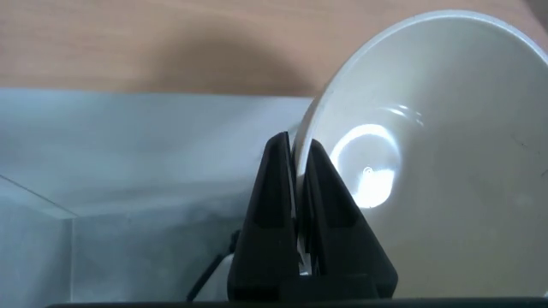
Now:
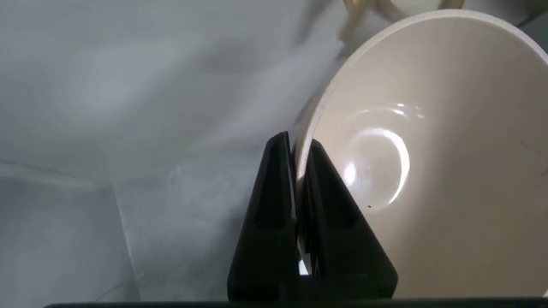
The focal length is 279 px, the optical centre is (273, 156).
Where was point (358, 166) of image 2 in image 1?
hidden
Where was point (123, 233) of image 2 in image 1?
[72, 260]
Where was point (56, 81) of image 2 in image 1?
[127, 161]
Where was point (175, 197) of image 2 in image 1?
[130, 232]
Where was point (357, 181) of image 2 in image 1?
hidden
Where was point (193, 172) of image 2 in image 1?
[150, 212]
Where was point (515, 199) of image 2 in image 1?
hidden
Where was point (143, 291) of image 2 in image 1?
out of view
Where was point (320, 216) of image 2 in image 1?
on the gripper
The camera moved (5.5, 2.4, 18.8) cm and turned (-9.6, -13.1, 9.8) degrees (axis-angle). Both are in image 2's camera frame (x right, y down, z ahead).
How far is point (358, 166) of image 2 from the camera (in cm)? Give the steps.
In image 1: hidden, so can't triangulate
Depth ≈ 16.4 cm
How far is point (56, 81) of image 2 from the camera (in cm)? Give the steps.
In image 1: (127, 161)
Lens distortion: small
Corrected for the turn = (127, 161) rotated by (9.6, 13.1, -9.8) degrees = (199, 133)
Disparity in x = 199 - 56 = 143 px
Pixels from centre = 199 - 273 = -74 px
Depth = (focal length * move right - pixels from centre * move ahead) / disparity = (279 * 5.5 - (-74) * 18.8) / 143 = (1534.5 - (-1391.2)) / 143 = 2925.7 / 143 = 20.5 cm
